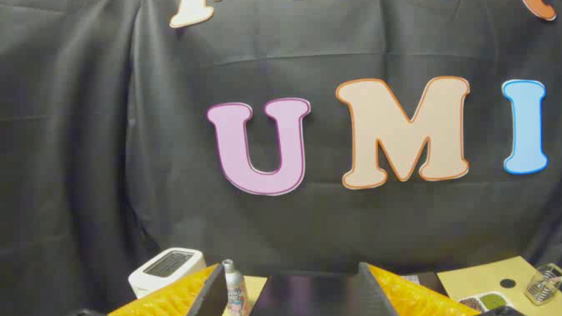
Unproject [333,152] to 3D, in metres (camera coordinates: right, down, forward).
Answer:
(0.134, -0.015, 0.695)

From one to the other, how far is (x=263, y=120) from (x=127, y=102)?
522mm

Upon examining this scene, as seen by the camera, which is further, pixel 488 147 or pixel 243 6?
pixel 243 6

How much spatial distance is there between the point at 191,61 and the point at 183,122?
22.3 centimetres

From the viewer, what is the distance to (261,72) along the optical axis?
0.71m

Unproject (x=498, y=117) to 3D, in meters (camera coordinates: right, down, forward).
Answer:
(0.580, -0.126, 0.558)

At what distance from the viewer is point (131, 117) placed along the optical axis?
2.748 ft

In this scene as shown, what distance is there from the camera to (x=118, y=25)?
0.76 metres

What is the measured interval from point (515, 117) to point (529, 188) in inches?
9.69

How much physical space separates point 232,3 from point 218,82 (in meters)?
0.30

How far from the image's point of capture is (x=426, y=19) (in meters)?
0.57

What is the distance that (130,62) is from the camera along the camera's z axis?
0.83 m

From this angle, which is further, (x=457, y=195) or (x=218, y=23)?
(x=218, y=23)

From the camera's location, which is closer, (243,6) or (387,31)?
(387,31)

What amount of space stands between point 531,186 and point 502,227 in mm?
168

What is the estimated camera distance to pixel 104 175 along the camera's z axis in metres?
0.78

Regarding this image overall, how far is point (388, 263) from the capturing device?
2.283 ft

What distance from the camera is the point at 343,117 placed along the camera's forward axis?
670mm

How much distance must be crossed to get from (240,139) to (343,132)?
28.7 centimetres

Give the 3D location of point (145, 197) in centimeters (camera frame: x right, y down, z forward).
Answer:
(-46.6, 15.2, 84.8)

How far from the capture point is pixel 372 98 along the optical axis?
639 mm
